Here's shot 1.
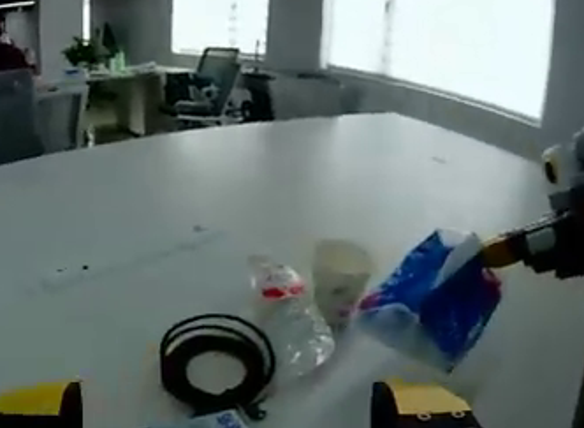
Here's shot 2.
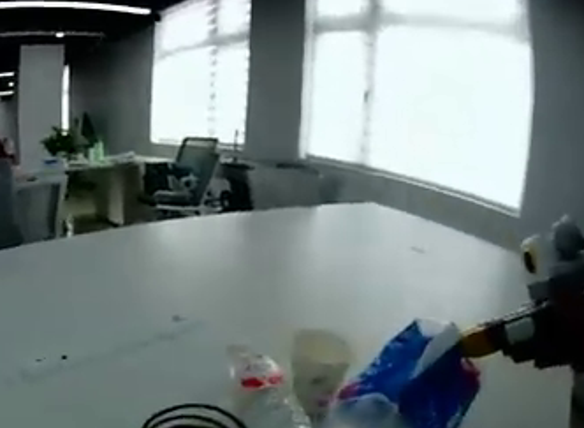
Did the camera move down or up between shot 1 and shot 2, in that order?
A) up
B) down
A

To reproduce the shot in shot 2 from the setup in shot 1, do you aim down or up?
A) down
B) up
B

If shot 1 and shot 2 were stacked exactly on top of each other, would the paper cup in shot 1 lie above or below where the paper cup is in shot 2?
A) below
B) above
B

